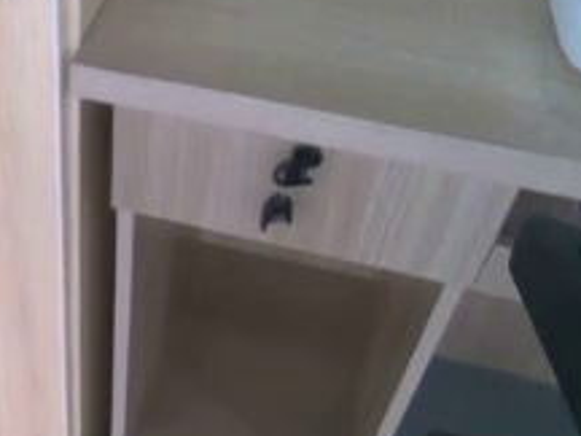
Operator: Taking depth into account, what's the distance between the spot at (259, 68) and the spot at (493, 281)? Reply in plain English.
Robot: The actual distance between the spot at (259, 68) and the spot at (493, 281) is close to 8.9in.
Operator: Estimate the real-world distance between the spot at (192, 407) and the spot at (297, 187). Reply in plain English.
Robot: A straight line from the spot at (192, 407) to the spot at (297, 187) would be 17.6in long.
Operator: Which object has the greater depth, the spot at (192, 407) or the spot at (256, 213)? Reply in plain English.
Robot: For the spot at (192, 407) versus the spot at (256, 213), the deeper object is the spot at (192, 407).
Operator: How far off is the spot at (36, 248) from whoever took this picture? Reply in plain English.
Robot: The spot at (36, 248) has a depth from the camera of 26.7in.
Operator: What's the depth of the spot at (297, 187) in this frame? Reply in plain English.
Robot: The camera depth at the spot at (297, 187) is 24.6in.
